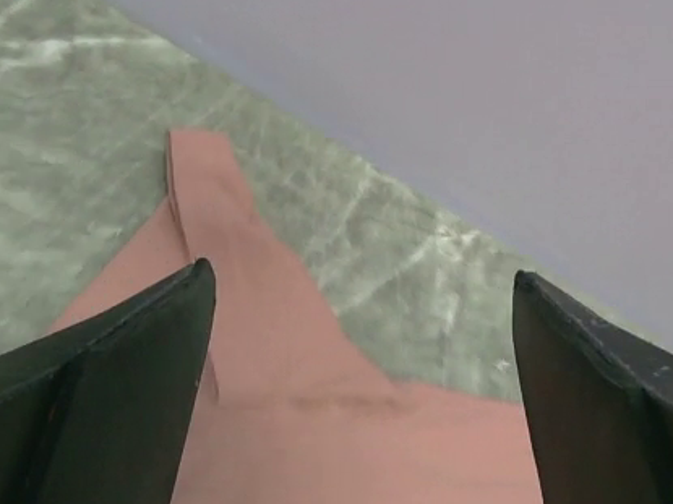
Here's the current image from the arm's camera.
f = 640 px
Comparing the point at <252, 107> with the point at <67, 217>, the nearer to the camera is the point at <67, 217>.
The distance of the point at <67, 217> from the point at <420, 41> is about 20.7 cm.
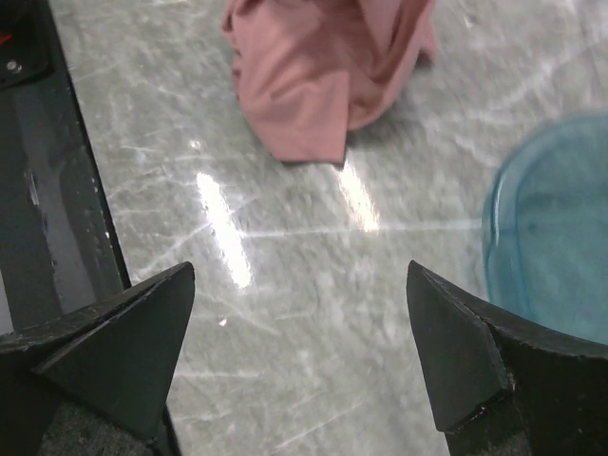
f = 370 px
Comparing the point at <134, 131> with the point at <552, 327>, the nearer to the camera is the point at <552, 327>.
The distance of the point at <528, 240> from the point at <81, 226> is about 42.6 cm.
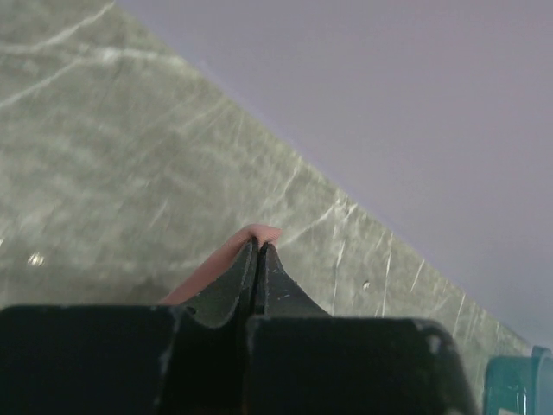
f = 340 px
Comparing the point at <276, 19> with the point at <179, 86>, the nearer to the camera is the point at <276, 19>.
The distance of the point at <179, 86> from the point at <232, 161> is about 8.1 cm.
